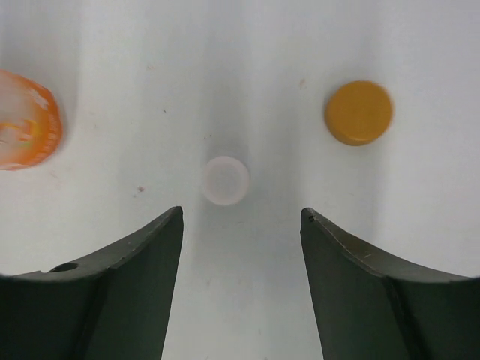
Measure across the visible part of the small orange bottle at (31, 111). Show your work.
True size ≈ 5.7 cm
Endpoints: (31, 81), (31, 166)
Apparent size = 166 − 81 = 85 px
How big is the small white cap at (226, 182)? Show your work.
True size ≈ 3.3 cm
Endpoints: (226, 157), (226, 205)
Apparent size = 205 − 157 = 48 px
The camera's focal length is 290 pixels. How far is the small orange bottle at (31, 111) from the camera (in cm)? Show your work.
Distance = focal length × true size / apparent size = 290 × 5.7 / 85 = 19.4 cm
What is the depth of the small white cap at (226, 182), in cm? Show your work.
Distance = focal length × true size / apparent size = 290 × 3.3 / 48 = 19.9 cm
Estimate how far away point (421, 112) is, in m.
0.19
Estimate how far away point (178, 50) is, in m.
0.21
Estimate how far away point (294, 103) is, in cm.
19.9
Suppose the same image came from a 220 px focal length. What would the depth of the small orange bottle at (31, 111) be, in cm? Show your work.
Distance = focal length × true size / apparent size = 220 × 5.7 / 85 = 14.8 cm
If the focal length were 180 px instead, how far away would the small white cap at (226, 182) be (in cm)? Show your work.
Distance = focal length × true size / apparent size = 180 × 3.3 / 48 = 12.4 cm
